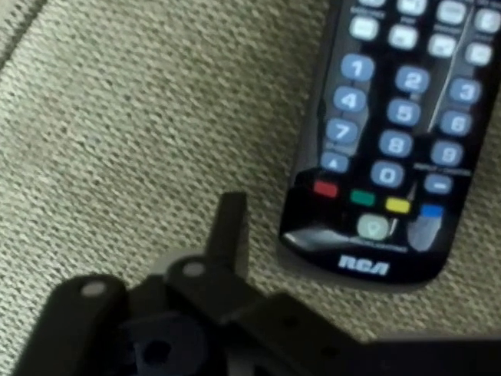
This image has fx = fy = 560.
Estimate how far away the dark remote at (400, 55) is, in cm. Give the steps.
Actual size ≈ 4.8 cm
Edges: (325, 36), (499, 81)
Apparent size = √((499 − 325)² + (81 − 36)²) = 180 px
Depth = focal length × actual size ÷ apparent size = 560 × 4.8 ÷ 180 = 14.9 cm
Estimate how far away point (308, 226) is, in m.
0.164
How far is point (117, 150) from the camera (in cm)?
18.1
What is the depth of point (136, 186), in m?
0.183
